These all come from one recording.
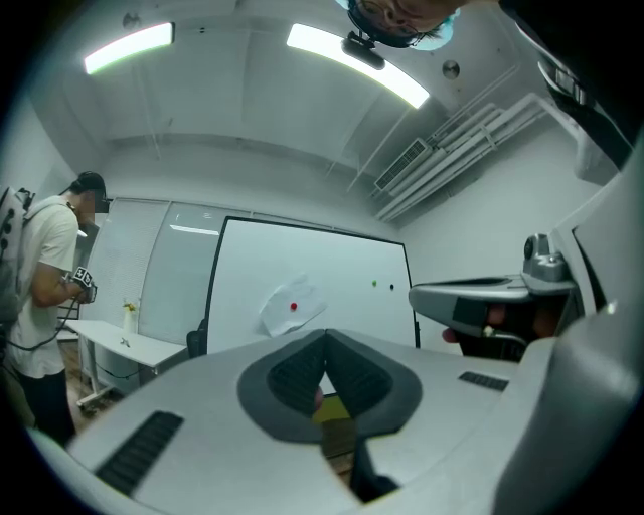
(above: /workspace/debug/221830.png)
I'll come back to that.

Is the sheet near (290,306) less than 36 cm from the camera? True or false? false
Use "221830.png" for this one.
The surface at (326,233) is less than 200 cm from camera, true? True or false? true
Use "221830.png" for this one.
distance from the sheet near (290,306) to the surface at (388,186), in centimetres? 223.0 cm
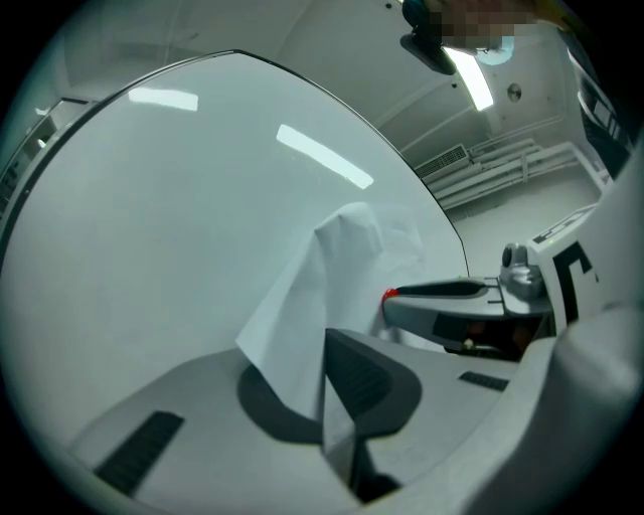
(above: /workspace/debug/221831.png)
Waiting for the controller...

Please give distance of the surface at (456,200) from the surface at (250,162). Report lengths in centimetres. 232.3 cm
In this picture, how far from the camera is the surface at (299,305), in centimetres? 11.4 cm
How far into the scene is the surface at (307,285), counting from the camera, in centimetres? 12.1 cm
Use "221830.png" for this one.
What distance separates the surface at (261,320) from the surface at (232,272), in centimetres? 25.2 cm
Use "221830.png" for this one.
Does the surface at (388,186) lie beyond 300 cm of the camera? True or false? false
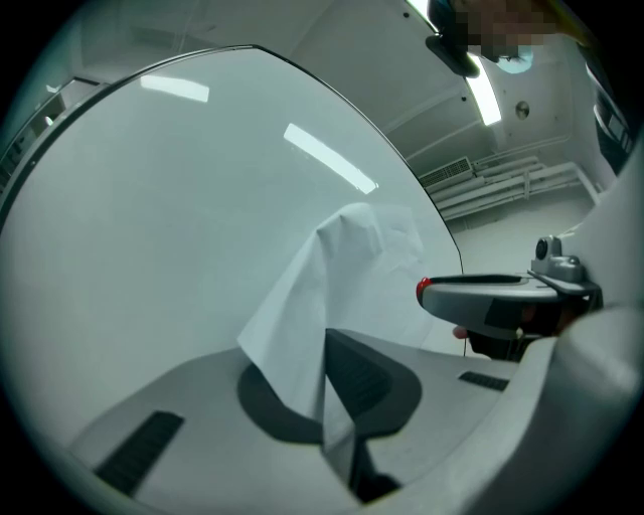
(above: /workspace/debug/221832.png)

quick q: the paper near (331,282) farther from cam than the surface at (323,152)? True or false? false
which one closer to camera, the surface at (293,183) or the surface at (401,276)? the surface at (293,183)
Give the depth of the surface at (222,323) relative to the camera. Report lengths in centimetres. 6.9 cm
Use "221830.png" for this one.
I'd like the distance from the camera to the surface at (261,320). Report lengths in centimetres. 60.2 cm
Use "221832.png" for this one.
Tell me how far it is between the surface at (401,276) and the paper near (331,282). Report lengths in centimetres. 11.8 cm
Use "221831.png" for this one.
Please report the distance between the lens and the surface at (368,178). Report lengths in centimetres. 20.5 cm
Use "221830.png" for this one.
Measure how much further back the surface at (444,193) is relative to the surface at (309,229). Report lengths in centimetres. 104.6 cm
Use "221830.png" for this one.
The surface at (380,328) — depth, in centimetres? 77.2 cm
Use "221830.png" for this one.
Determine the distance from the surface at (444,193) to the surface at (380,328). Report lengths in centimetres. 236.2 cm
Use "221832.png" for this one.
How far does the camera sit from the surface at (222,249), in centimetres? 7.8 cm
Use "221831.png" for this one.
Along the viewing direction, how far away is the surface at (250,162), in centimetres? 10.5 cm
